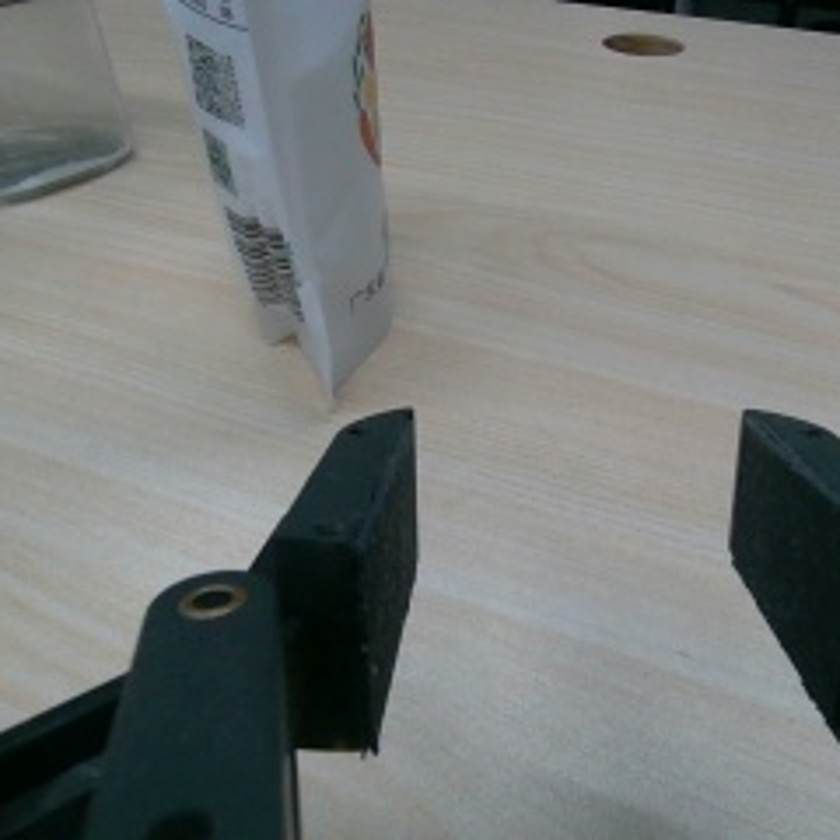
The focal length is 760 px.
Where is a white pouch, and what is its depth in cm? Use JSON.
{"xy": [281, 54], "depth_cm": 14.4}
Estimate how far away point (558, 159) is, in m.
0.319
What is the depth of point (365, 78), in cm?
17.6
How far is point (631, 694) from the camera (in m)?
0.140
